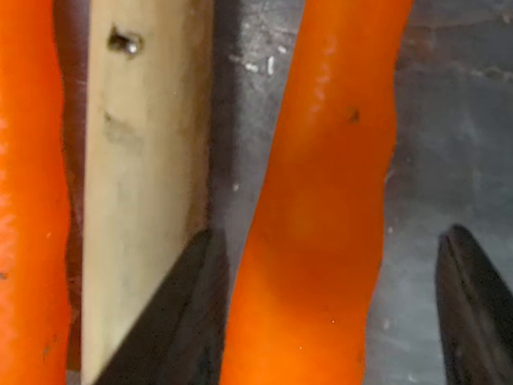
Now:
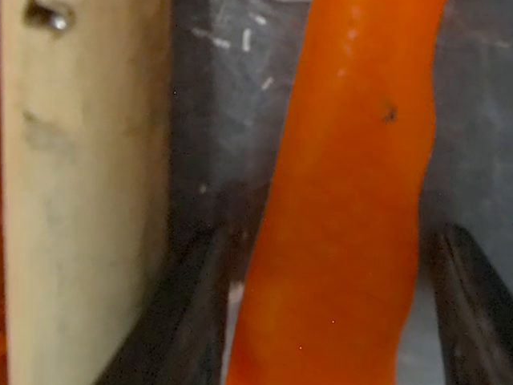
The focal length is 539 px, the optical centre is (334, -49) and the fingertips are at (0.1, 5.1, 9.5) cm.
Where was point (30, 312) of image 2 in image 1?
[102, 271]
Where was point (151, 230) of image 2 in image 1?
[194, 212]
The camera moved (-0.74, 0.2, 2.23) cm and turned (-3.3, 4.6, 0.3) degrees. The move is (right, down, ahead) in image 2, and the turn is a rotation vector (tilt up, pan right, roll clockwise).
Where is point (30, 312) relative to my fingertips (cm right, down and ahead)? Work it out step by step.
Match in image 1: (102, 271)
Lens distortion: small
Corrected for the turn = (102, 271) rotated by (3.3, -4.6, -0.3) degrees = (59, 243)
Shift in y = 243 - 312 = -69 px
Pixels from centre = 243 - (-49) = 292 px
Depth = (focal length · move down - pixels from centre · move ahead) / shift = (539 · 0.2 - 292 · 2.23) / (-69) = (107.8 - 651.16) / (-69) = -543.36 / (-69) = 7.9 cm
Right of the camera ≈ -4.4 cm
Down from the camera ≈ 4.9 cm
From the fingertips = (right, down, depth) - fingertips = (-4.4, 4.9, 7.9) - (0.1, 5.1, 9.5) = (-4.5, -0.2, -1.6) cm
Is that point where the fingertips would close? maybe
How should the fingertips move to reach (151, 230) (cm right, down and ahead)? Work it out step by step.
Match in image 1: (194, 212)
Lens distortion: small
Corrected for the turn = (194, 212) rotated by (3.3, -4.6, -0.3) degrees = (152, 181)
Shift in y = 181 - 230 = -49 px
Pixels from centre = 181 - (-49) = 230 px
Depth = (focal length · move down - pixels from centre · move ahead) / shift = (539 · 0.2 - 230 · 2.23) / (-49) = (107.8 - 512.9) / (-49) = -405.1 / (-49) = 8.3 cm
Right of the camera ≈ -2.8 cm
Down from the camera ≈ 4.0 cm
From the fingertips = (right, down, depth) - fingertips = (-2.8, 4.0, 8.3) - (0.1, 5.1, 9.5) = (-2.9, -1.1, -1.2) cm
Is that point where the fingertips would close? maybe
